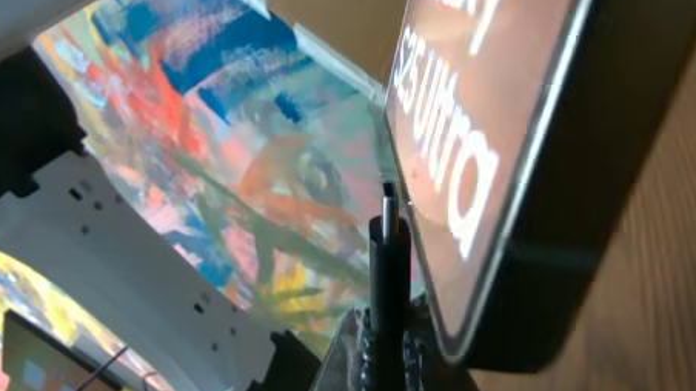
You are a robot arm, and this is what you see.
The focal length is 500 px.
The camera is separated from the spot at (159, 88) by thirty-nine inches.
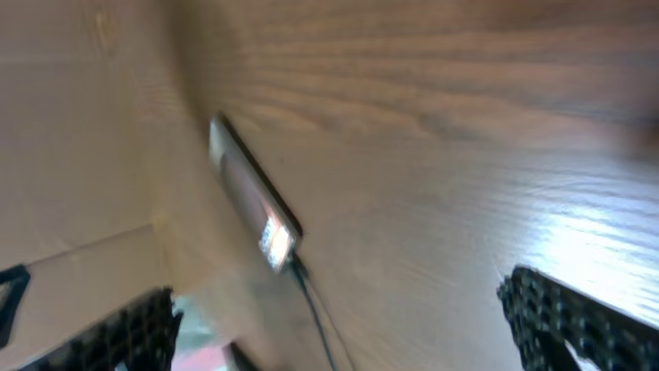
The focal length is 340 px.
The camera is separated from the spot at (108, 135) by twenty-eight inches.
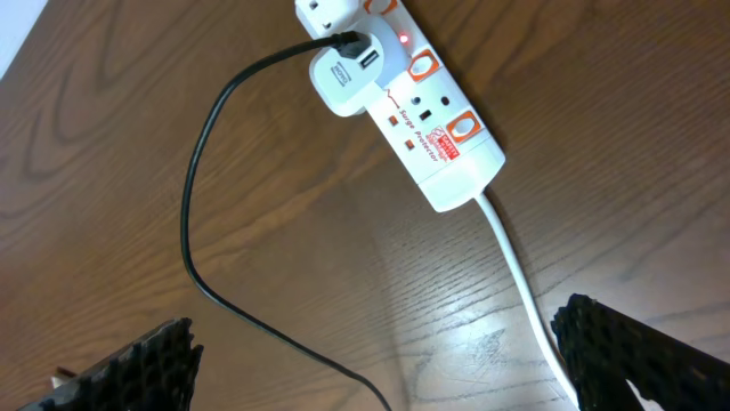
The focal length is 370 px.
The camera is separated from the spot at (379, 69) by ten inches.
